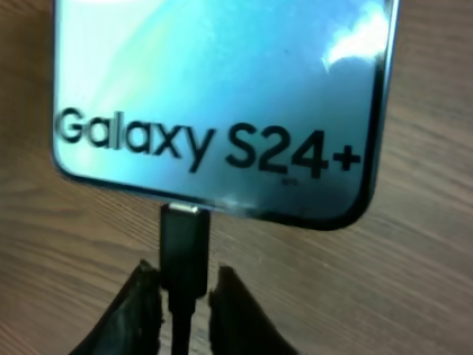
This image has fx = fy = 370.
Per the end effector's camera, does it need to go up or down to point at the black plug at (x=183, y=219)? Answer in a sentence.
For the jaws to point directly at the black plug at (x=183, y=219), the camera frame direction is up.

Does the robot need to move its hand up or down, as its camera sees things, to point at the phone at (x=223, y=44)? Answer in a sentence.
In the wrist camera frame, the gripper points at the phone at (x=223, y=44) by going up.

